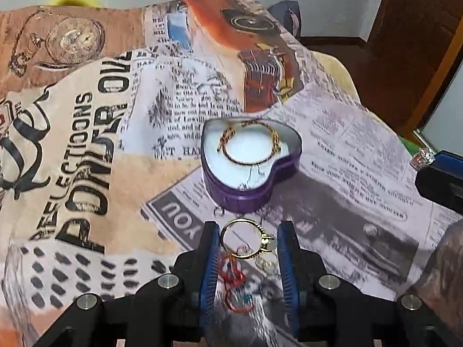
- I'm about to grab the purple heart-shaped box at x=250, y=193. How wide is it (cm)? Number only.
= 9.6
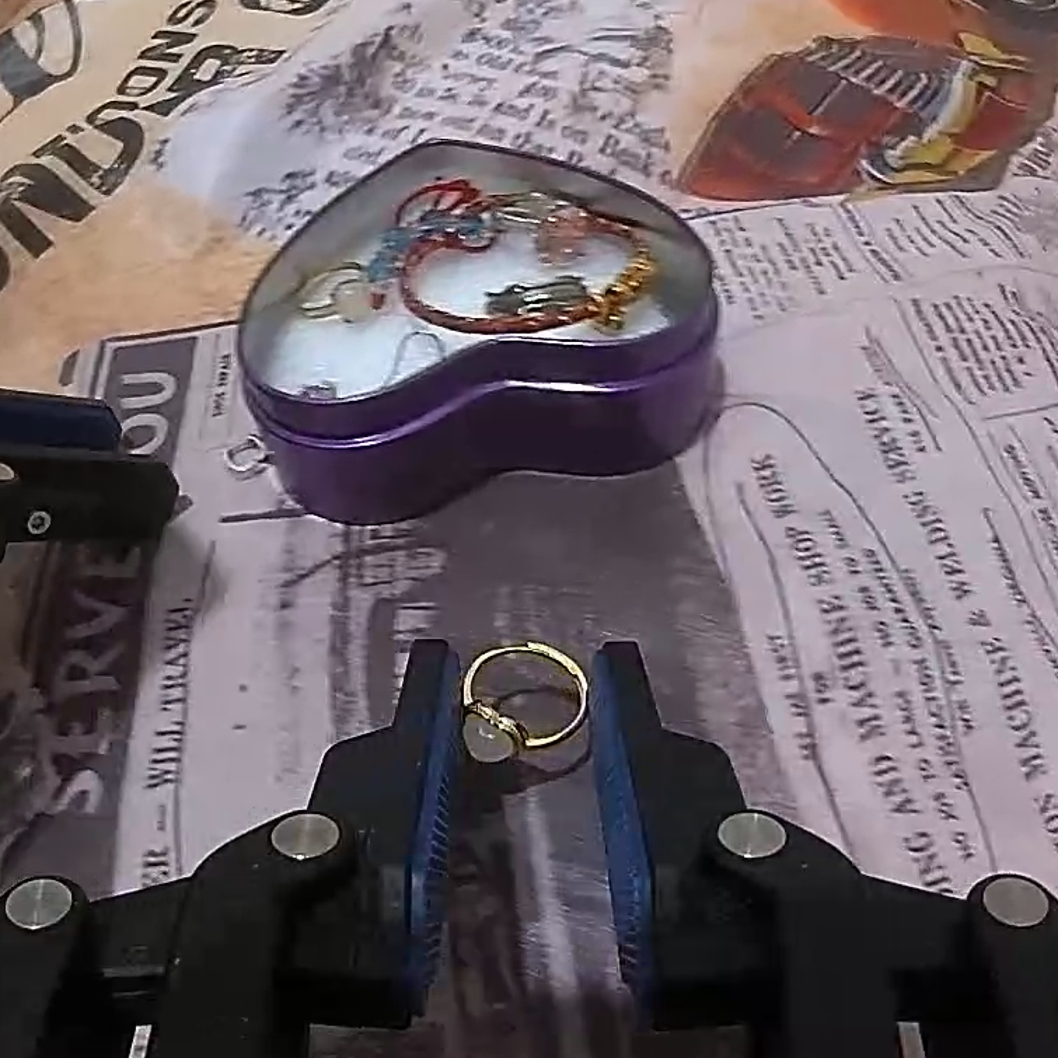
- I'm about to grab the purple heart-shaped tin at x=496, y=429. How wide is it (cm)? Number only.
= 9.8
